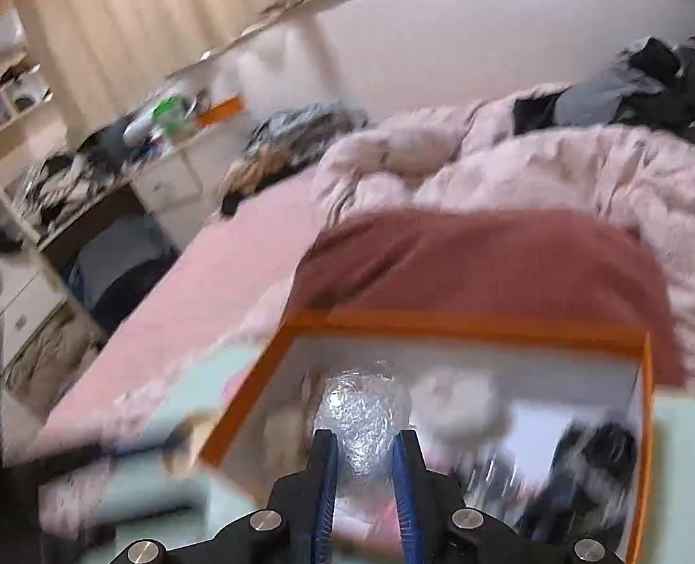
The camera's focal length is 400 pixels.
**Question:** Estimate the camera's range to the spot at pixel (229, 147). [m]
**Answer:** Approximately 1.468 m.

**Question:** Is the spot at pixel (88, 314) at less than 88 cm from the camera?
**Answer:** No.

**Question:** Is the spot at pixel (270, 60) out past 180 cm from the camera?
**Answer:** No.

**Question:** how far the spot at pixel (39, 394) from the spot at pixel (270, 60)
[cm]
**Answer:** Approximately 169.0 cm.

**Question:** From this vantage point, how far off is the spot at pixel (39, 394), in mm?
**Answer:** Approximately 1331 mm.

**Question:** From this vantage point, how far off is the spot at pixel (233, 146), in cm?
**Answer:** Approximately 148.4 cm.

